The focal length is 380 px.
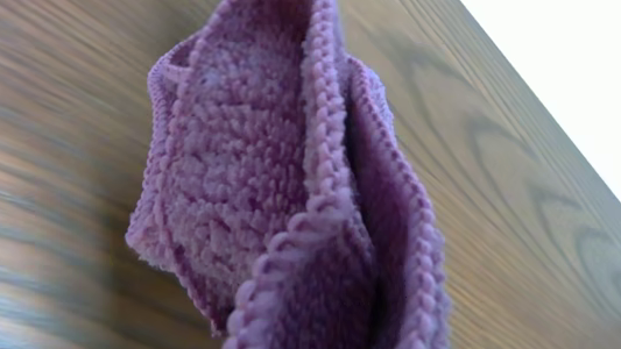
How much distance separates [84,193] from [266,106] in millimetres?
99

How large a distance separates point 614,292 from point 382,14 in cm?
42.7

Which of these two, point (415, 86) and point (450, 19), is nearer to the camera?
point (415, 86)

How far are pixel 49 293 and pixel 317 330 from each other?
11.9cm

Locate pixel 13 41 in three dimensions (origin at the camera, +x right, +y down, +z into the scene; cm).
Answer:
(-11.0, -4.9, 14.7)

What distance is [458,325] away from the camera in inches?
10.24

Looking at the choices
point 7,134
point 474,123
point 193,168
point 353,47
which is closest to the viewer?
point 193,168

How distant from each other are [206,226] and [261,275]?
32 millimetres

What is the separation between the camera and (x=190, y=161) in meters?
0.09

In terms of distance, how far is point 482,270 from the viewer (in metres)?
0.28

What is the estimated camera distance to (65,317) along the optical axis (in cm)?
14.4

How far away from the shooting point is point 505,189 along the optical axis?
1.033 ft

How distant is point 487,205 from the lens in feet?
0.98

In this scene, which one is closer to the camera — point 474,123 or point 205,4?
point 205,4

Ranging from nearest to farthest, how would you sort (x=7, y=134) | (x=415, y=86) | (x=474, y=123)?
(x=7, y=134) < (x=415, y=86) < (x=474, y=123)

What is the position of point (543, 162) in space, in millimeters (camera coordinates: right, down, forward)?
(232, -12, 360)

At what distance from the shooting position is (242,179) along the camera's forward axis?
0.291 feet

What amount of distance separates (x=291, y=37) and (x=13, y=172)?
11.5cm

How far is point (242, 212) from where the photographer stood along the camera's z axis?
0.09m

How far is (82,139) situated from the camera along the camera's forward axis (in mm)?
154

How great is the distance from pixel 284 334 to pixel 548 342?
362 mm

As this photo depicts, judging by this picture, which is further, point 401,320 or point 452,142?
point 452,142

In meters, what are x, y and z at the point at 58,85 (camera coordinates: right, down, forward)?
(-0.097, -0.035, 0.152)
